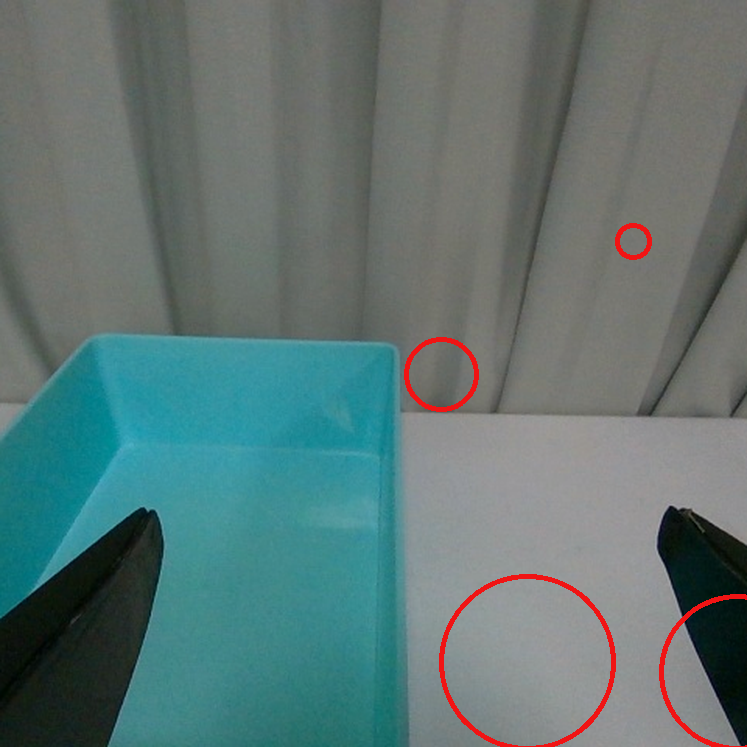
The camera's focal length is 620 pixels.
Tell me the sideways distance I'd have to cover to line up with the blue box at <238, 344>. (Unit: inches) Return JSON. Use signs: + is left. {"left_in": 3.5}
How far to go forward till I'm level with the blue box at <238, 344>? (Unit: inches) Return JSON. {"answer_in": 13.5}
